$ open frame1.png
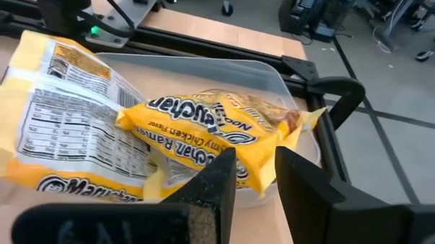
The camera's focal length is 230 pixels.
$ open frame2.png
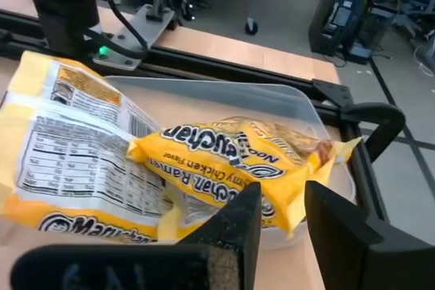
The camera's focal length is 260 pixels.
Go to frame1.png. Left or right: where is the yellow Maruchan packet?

left

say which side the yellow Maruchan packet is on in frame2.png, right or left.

left

